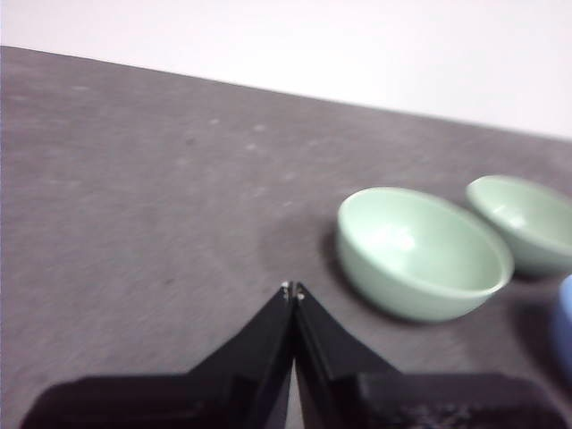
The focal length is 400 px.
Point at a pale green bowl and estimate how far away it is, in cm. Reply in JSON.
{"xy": [417, 255], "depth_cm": 38.1}
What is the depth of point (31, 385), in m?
0.216
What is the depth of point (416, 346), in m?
0.300
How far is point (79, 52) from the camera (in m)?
0.678
